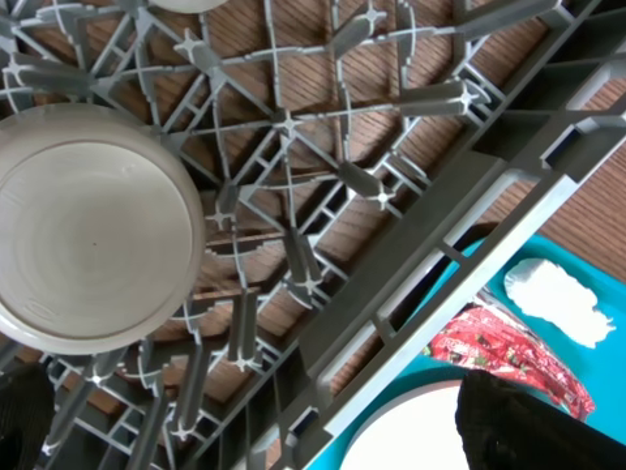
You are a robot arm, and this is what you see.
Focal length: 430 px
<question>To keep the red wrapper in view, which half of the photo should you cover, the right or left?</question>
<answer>Left.</answer>
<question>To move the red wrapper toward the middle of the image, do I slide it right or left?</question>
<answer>Left.</answer>
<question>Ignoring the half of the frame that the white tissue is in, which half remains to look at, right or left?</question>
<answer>Left.</answer>
